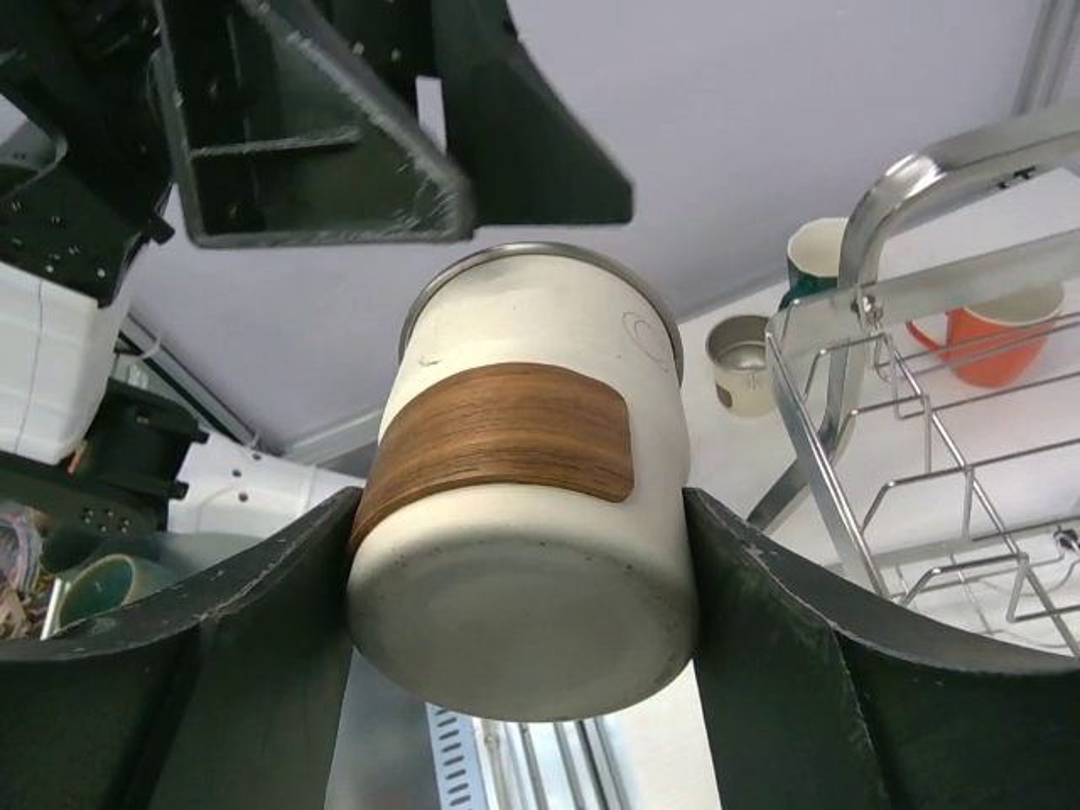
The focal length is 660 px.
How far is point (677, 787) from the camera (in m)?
0.509
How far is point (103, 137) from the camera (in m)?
0.245
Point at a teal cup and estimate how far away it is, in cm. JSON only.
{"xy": [113, 581], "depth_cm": 70.9}
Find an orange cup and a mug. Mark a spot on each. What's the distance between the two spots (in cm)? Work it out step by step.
Orange cup: pixel (996, 333), depth: about 56.1 cm
Mug: pixel (736, 338), depth: about 68.5 cm
Offset across the image: about 18.8 cm
Depth offset = 68.5 - 56.1 = 12.4 cm
Straight-line distance = sqrt(offset across the image^2 + depth offset^2) = sqrt(18.8^2 + 12.4^2) = 22.5 cm
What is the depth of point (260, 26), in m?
0.157
